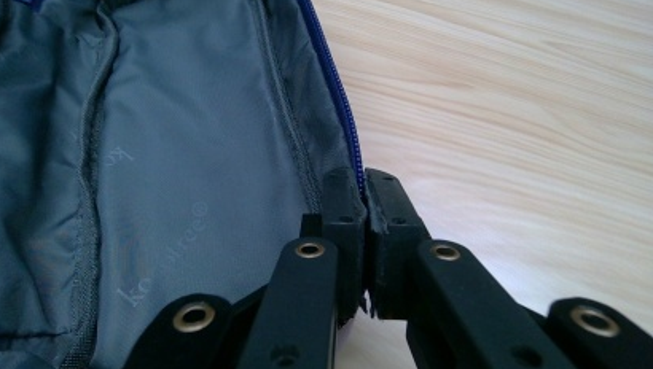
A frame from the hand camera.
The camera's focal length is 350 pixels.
The camera is separated from the point at (392, 205) by 3 inches.
In this image, the depth of the point at (236, 185) is roughly 6 inches.
The 3D distance between the point at (13, 139) and the point at (86, 328) comes to 4 inches.
Comparing the point at (594, 150) with the point at (172, 217), the nearer to the camera is the point at (172, 217).
Between the point at (86, 328) and the point at (54, 42), the more distant from the lens is the point at (54, 42).
From where the picture was taken, the point at (13, 139) is about 6 inches away.
The actual distance between the point at (392, 205) and the point at (594, 150) is close to 6 inches.
